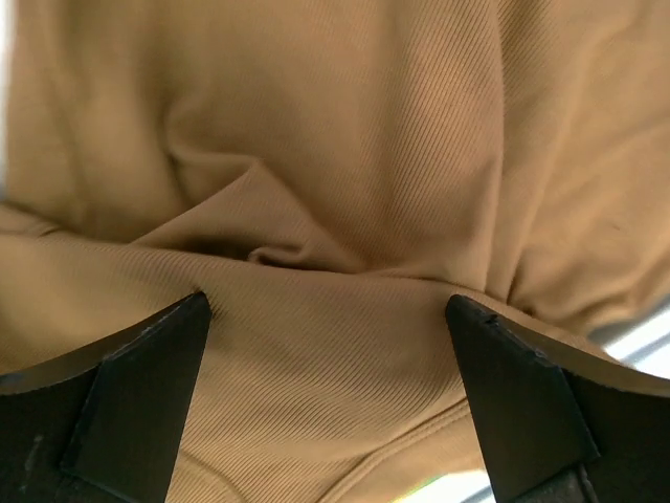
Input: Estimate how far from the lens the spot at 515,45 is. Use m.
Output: ~0.141 meters
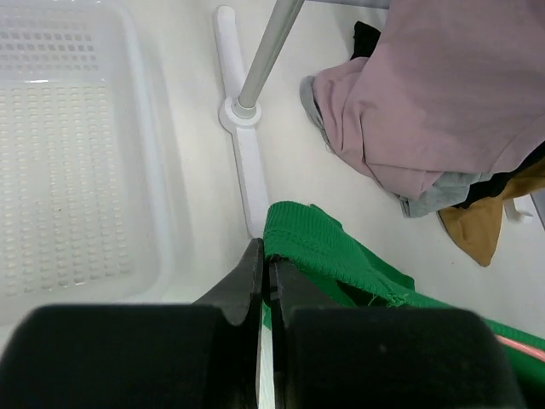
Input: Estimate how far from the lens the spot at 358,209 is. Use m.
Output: ~0.508 meters
